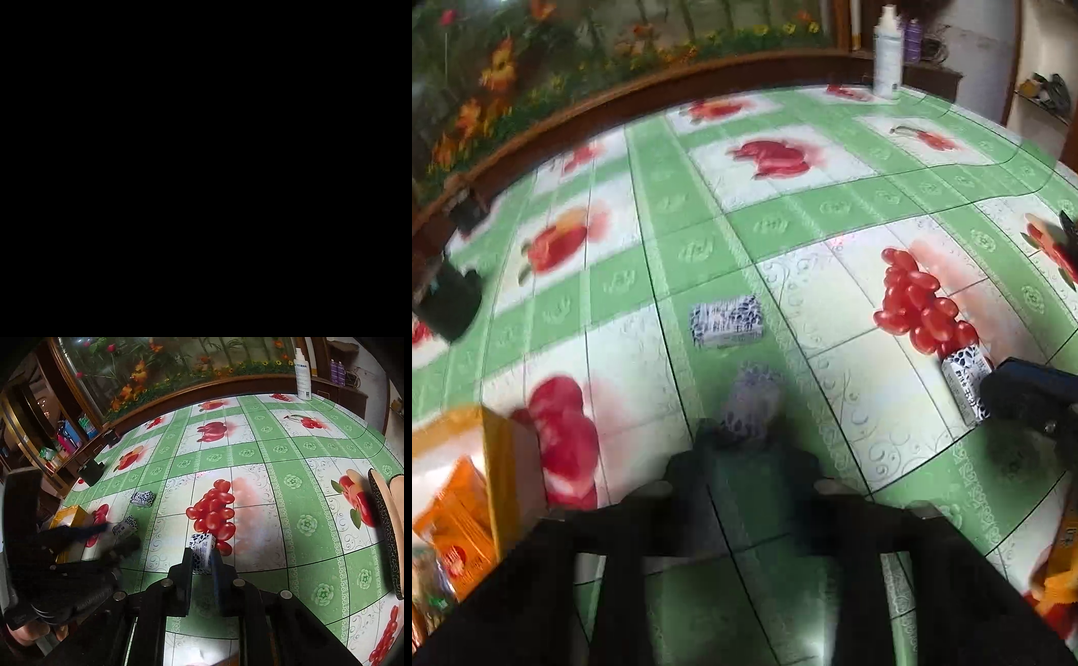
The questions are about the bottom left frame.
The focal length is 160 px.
How far do you reckon the snack pack located at x=202, y=552 is from the point at x=293, y=566? (in inches) -> 3.2
what's the real distance the point at x=112, y=571 to the point at x=202, y=411
(in inches) -> 16.9
Measure how far the point at x=122, y=486 and the point at x=87, y=401 are from each other. (in inches) -> 53.5
Distance of the point at x=112, y=571 from the lens? (in inches) -> 4.3
Please tell me the depth of the point at x=202, y=411 as seen from the camera. (in inches) -> 14.6
Looking at this photo, is the snack pack located at x=202, y=552 or the point at x=155, y=572 farther from where the picture was taken? -> point at x=155, y=572
Depth reading at the point at x=122, y=486? (in inches) -> 10.4
Tell me whether the point at x=293, y=566 is closer to the camera than the point at x=87, y=401. -> Yes
